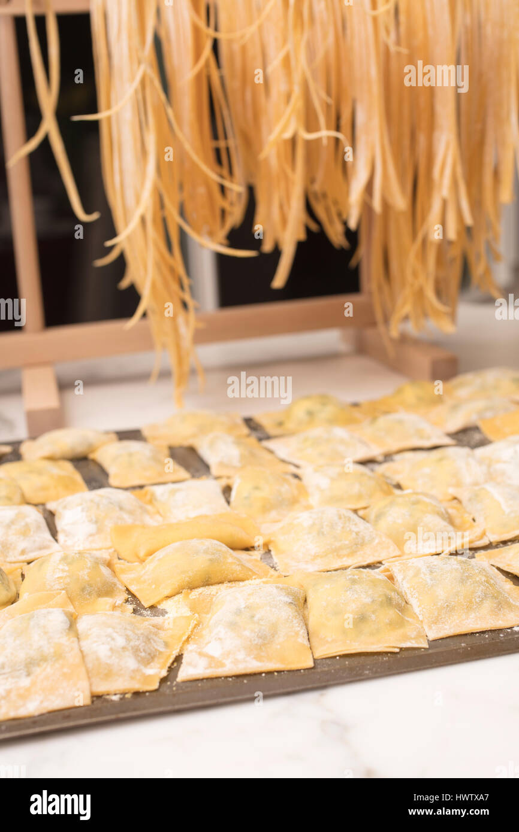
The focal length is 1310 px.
Am I right that the wooden rack leg near (409, 356) is closer to the camera than the ravioli square near (181, 570), or not? (Y/N)
N
I'd like the distance from the camera to pixel (316, 6).
77.8 centimeters
Find the real distance, not the image one, between pixel (277, 422) and the wooden rack leg near (409, 356).
16.8 centimeters
Depth reading at pixel (32, 352)?
94.4 centimeters
